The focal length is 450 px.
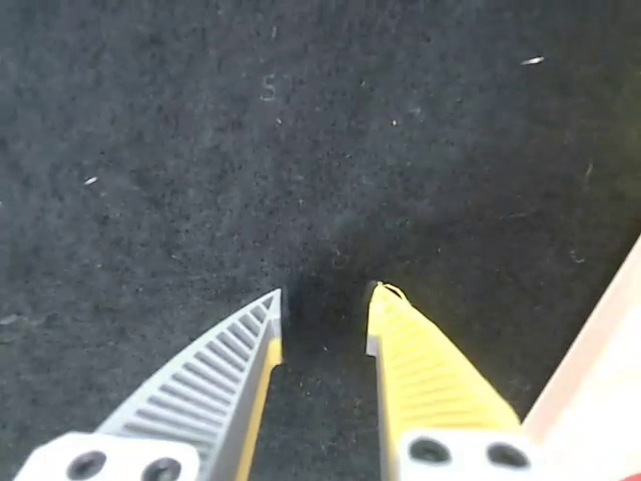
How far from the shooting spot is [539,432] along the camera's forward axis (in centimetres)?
13.3

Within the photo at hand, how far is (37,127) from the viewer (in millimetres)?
119

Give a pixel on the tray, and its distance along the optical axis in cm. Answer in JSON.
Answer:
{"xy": [601, 362], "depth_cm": 13.0}

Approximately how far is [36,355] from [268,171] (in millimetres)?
90

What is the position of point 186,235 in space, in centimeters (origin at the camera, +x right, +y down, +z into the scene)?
(-3.4, 0.0, 12.6)

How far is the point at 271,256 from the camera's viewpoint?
12.7cm

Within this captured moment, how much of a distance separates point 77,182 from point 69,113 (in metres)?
0.02

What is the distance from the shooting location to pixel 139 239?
0.13 meters

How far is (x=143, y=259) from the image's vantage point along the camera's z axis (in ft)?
0.42

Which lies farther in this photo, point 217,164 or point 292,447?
point 292,447

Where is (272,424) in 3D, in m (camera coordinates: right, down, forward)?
(-0.012, 0.058, 0.141)

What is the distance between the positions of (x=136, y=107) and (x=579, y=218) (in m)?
0.12

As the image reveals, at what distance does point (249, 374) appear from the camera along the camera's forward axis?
0.10m

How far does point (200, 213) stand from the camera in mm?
124

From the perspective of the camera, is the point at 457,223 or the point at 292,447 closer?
the point at 457,223

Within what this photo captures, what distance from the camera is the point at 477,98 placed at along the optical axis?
0.11 metres

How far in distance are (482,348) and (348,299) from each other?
0.04 meters
